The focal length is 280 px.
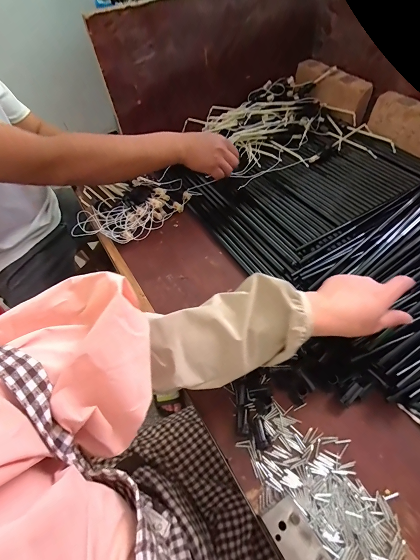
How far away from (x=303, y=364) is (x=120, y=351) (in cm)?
28.6

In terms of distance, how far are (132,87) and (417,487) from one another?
2.886 ft

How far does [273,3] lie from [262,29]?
55 mm

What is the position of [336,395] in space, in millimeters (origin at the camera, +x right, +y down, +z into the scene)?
(180, 164, 401)

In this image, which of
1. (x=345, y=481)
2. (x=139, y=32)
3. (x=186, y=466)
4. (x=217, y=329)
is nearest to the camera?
(x=217, y=329)

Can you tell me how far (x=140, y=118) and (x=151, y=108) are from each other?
1.55 inches

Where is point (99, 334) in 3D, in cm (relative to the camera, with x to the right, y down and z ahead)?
(-9.1, 4.5, 23.2)

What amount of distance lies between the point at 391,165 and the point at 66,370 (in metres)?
0.793

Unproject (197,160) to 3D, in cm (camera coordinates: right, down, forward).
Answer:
(-2.7, -25.4, 59.4)

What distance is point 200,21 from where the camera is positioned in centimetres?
63.6

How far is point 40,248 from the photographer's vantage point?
0.806m

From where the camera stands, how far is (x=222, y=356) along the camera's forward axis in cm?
30.5

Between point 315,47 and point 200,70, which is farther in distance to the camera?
point 315,47

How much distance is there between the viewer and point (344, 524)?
32.4cm

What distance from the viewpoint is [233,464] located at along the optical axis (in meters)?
0.365

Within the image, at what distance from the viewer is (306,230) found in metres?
0.605

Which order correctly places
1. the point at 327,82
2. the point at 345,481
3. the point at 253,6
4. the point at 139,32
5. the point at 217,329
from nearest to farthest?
the point at 217,329 → the point at 345,481 → the point at 139,32 → the point at 253,6 → the point at 327,82

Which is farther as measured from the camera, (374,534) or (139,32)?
(139,32)

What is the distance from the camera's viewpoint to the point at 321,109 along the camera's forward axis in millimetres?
797

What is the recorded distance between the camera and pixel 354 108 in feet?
2.438

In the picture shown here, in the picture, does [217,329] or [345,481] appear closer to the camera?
[217,329]

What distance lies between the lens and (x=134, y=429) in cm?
25.0

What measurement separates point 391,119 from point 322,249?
1.504 ft
